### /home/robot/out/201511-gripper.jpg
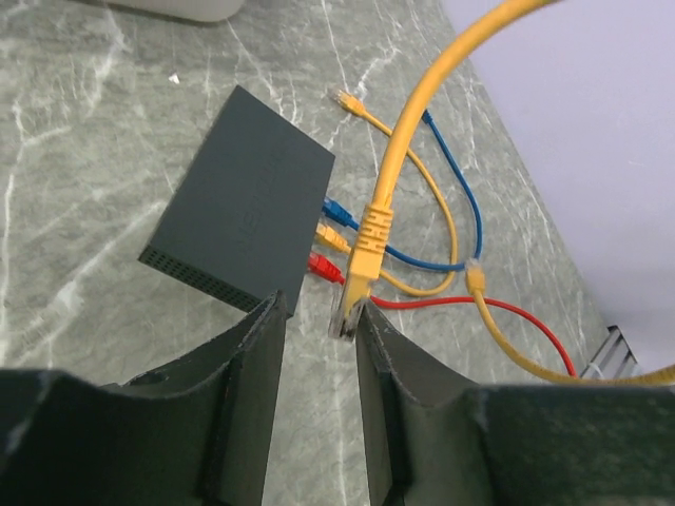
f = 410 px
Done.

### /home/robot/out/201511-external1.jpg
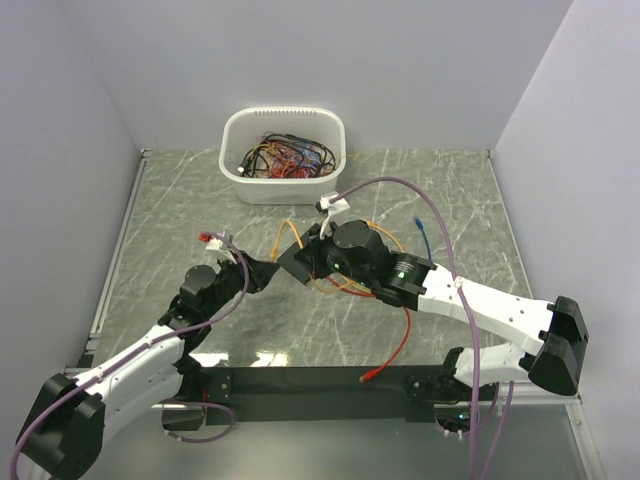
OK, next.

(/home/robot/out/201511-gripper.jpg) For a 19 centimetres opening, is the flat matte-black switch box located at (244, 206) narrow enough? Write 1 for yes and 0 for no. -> 1
